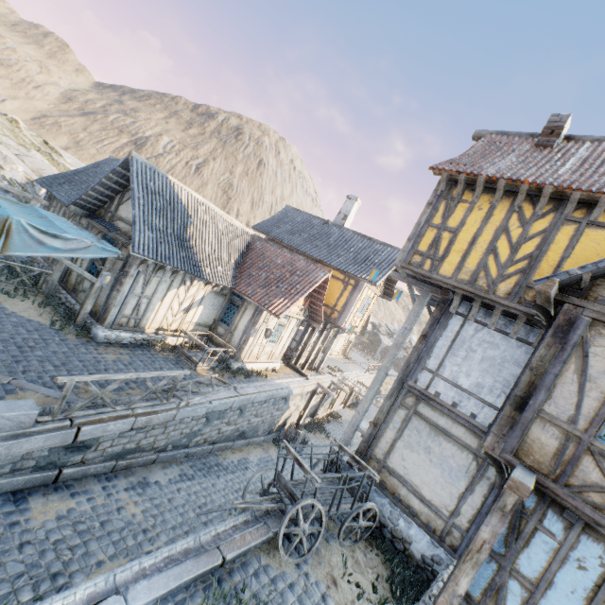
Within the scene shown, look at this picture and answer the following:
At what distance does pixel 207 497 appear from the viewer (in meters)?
9.32

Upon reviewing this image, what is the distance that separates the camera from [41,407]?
6.55 m

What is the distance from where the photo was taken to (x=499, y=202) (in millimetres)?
8109

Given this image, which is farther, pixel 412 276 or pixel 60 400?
pixel 412 276

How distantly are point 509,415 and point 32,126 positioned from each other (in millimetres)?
86716

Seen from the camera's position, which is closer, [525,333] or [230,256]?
[525,333]

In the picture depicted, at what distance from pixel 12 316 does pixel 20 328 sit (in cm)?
81

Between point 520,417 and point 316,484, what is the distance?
4.12m

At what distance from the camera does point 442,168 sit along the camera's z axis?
8.78m

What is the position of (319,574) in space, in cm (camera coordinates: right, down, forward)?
(34, 557, 620)

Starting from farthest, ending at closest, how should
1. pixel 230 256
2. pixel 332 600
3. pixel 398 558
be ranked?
pixel 230 256, pixel 398 558, pixel 332 600

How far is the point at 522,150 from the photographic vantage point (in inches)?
362

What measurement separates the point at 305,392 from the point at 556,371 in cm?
1421

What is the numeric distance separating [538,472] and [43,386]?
34.4ft

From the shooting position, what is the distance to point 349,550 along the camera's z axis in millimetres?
7215

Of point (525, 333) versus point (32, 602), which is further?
point (525, 333)

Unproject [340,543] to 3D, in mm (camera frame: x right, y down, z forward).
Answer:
(902, 5667, 7125)

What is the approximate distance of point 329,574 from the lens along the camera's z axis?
6.32 meters

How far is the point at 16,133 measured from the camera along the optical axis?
84.8ft

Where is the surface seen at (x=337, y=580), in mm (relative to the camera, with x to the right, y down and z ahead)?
(714, 5759, 6258)

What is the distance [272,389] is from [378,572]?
8055 millimetres

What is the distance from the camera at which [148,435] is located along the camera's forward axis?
870 centimetres

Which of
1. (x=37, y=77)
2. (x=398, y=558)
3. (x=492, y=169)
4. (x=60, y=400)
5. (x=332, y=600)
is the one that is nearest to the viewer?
(x=332, y=600)
